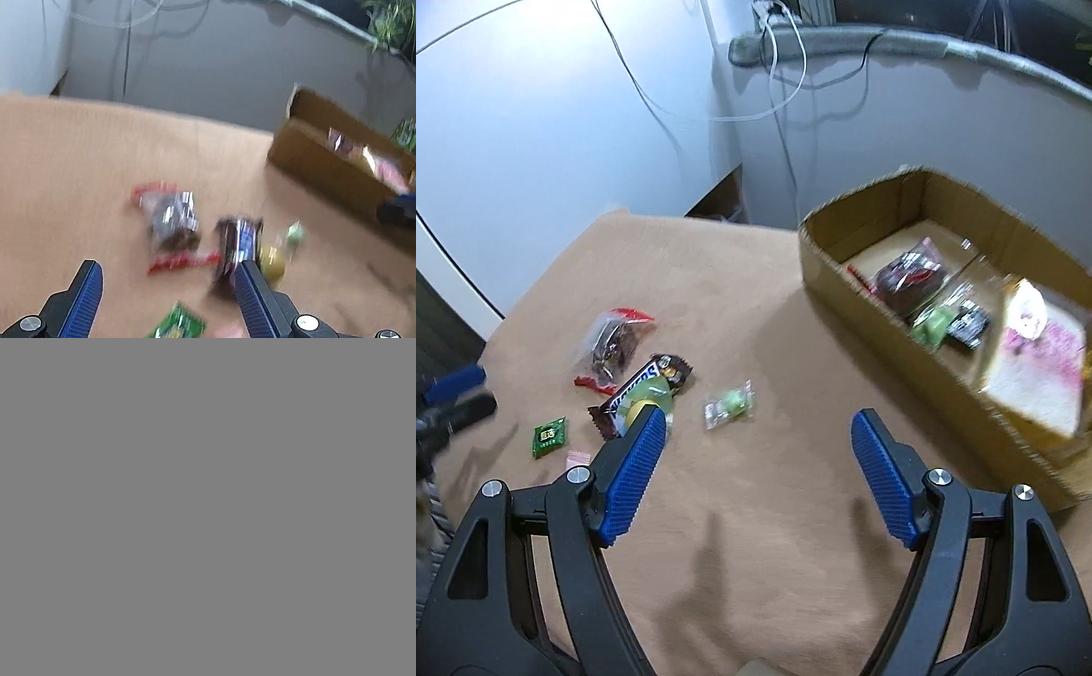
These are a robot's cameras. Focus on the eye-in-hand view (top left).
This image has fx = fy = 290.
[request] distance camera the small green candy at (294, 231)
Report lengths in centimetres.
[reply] About 27 cm
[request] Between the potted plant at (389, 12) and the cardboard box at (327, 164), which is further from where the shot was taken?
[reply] The potted plant
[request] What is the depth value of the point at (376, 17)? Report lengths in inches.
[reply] About 29 in
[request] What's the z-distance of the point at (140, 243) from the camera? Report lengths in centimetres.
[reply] About 21 cm
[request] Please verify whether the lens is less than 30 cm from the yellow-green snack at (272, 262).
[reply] Yes
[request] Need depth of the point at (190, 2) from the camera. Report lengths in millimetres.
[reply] About 628 mm
